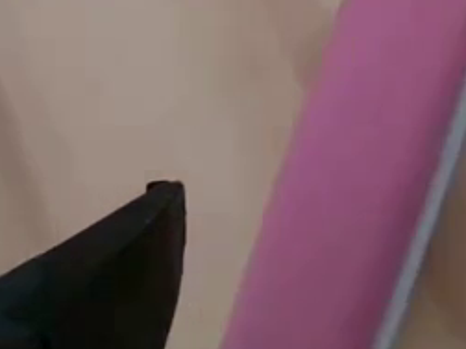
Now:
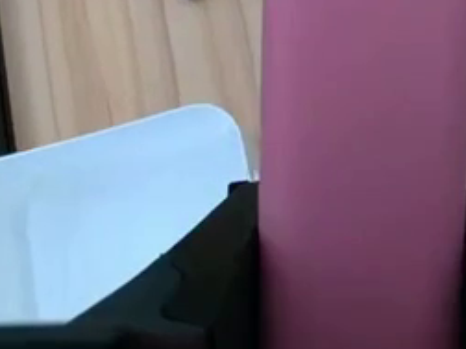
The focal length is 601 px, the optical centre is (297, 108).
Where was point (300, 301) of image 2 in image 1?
moved
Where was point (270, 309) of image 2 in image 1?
moved
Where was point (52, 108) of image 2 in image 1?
out of view
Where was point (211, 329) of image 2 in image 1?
on the gripper
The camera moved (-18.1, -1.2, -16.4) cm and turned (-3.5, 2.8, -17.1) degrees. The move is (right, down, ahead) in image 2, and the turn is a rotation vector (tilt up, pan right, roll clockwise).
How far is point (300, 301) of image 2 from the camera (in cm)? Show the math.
Same point in image 1: it moved, so can't triangulate
Depth ≈ 8.2 cm
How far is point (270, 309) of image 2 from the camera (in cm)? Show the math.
Same point in image 1: it moved, so can't triangulate
Depth ≈ 8.3 cm
